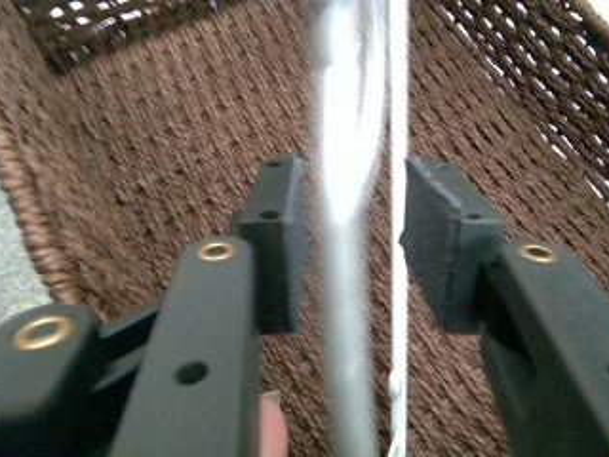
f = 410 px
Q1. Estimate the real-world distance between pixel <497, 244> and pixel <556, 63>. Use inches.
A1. Best guess: 8.3 inches.

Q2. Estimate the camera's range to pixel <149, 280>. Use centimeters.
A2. Looks like 20.8 centimeters.

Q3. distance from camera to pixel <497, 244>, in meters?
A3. 0.082 meters.

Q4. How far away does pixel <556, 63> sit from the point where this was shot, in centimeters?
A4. 23.2 centimeters, roughly.

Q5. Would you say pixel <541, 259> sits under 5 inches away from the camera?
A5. Yes.

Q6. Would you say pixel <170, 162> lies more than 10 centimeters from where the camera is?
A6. Yes.

